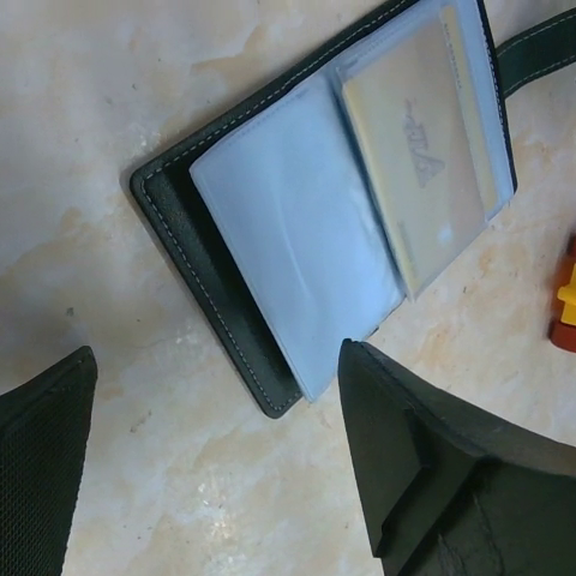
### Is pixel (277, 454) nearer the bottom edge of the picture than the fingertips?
yes

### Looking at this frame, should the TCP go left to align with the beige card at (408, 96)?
no

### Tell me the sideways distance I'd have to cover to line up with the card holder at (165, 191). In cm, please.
left: 1.7 centimetres

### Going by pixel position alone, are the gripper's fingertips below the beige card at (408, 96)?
yes

